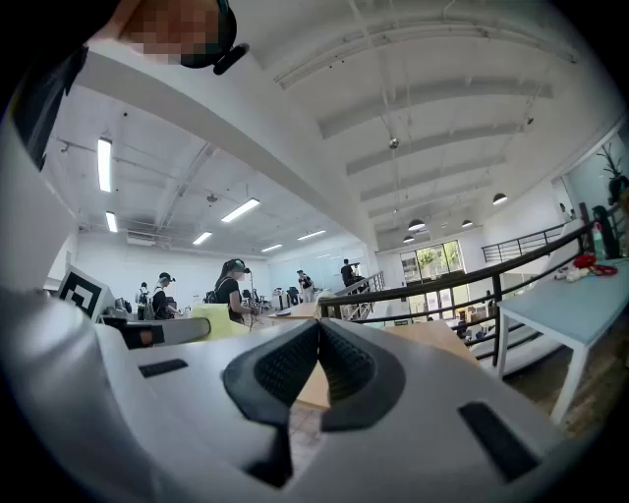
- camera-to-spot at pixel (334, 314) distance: 4 ft
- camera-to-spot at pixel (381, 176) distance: 12 ft
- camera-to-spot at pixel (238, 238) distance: 20 ft
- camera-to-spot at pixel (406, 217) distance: 19 ft
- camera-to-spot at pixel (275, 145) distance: 4 ft
